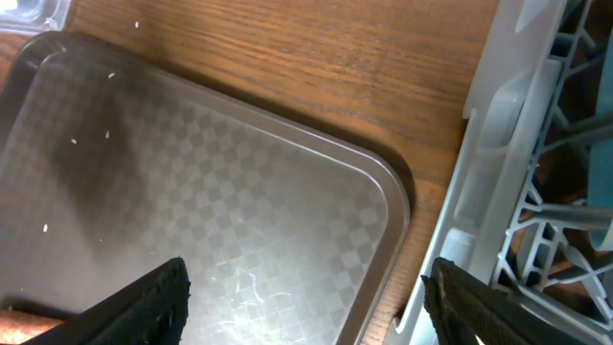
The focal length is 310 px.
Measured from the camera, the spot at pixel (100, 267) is 11 inches away.
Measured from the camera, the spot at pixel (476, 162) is 7 inches away.
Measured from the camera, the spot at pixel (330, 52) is 10 inches away.
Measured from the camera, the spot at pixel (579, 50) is 8 inches away.
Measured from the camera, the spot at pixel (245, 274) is 10 inches away.
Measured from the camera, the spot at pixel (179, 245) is 11 inches away.
